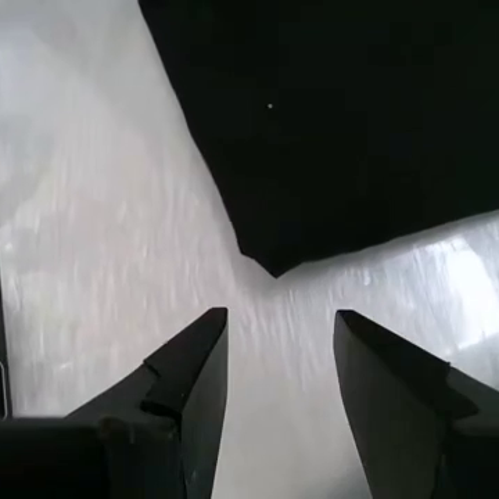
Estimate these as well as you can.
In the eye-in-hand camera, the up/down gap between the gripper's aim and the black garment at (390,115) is 4cm up.
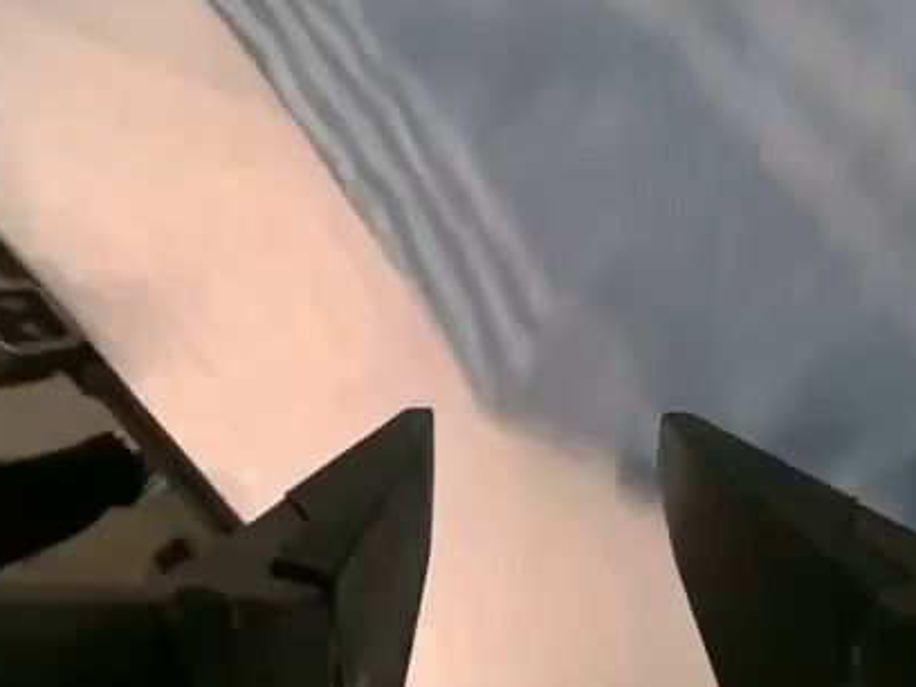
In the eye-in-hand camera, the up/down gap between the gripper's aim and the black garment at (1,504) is 16cm down.
